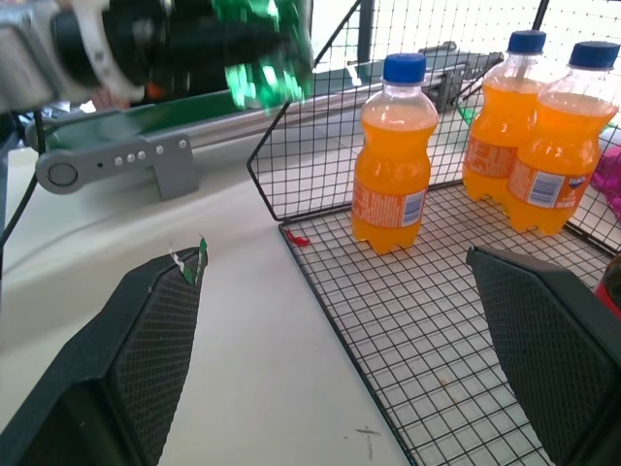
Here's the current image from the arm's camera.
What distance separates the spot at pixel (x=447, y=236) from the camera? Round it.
36 cm
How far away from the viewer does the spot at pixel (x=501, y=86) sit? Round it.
34 cm
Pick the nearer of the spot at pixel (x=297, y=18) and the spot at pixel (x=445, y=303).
the spot at pixel (x=297, y=18)
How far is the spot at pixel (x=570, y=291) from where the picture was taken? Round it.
7 cm
